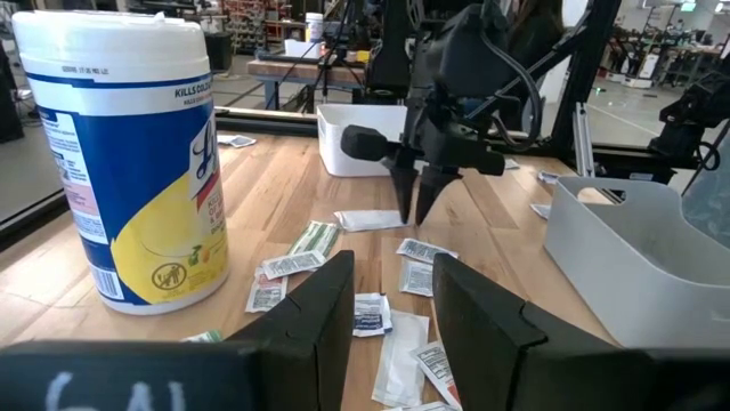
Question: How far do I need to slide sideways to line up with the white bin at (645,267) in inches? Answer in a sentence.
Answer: My estimate is 7.7 inches right.

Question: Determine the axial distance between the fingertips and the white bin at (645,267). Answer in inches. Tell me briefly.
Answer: About 5.7 inches, forward only.

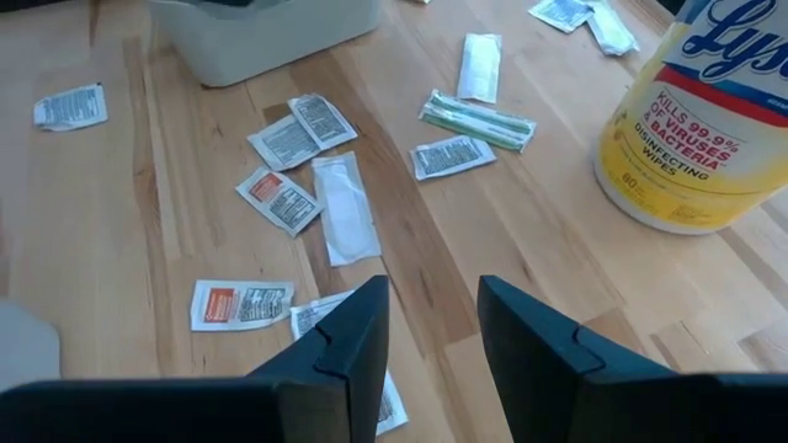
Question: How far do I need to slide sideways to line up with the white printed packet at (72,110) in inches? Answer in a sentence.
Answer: My estimate is 11.2 inches left.

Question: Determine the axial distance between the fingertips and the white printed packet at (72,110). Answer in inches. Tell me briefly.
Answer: About 9.5 inches, forward only.

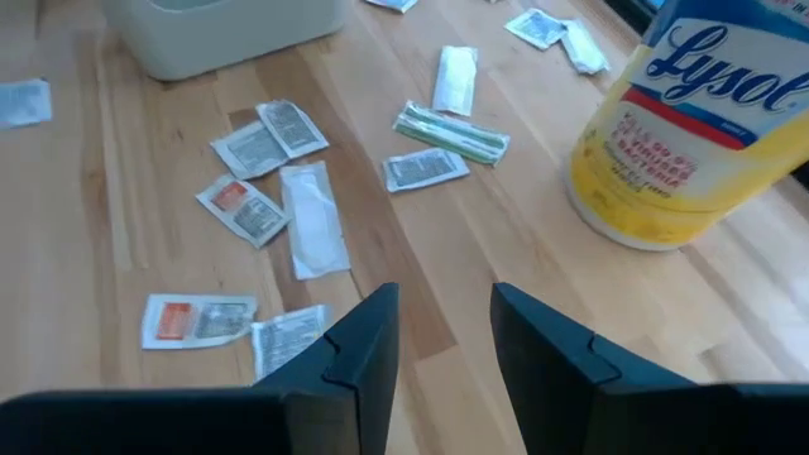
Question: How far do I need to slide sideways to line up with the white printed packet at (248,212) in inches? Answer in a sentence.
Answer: My estimate is 4.8 inches left.

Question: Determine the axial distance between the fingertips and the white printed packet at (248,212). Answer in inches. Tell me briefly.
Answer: About 6.5 inches, forward only.

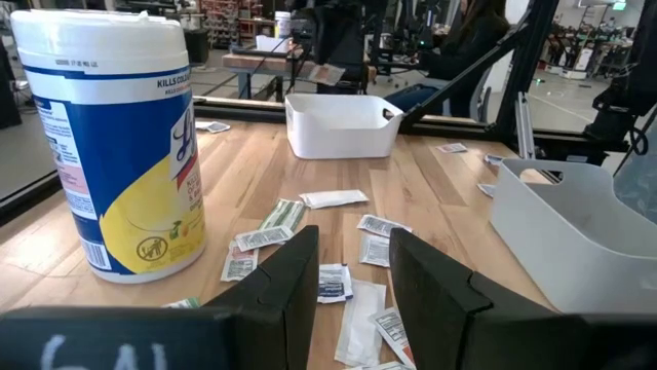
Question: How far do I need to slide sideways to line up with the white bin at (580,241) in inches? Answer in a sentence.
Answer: My estimate is 7.6 inches right.

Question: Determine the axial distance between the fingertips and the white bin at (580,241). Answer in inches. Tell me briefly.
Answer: About 5.7 inches, forward only.

